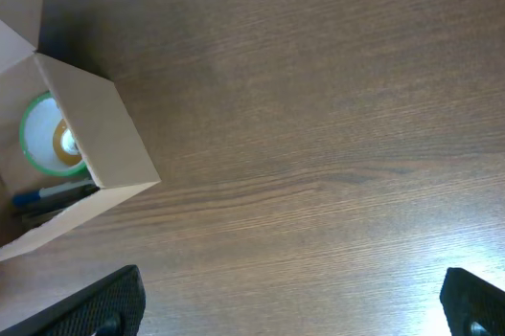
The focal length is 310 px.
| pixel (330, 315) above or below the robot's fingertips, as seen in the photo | Below. |
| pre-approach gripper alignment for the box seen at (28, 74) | Left by 25.9 cm and up by 3.0 cm. |
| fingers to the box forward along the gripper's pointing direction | 23.3 cm. |
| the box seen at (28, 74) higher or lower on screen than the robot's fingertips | Higher. |
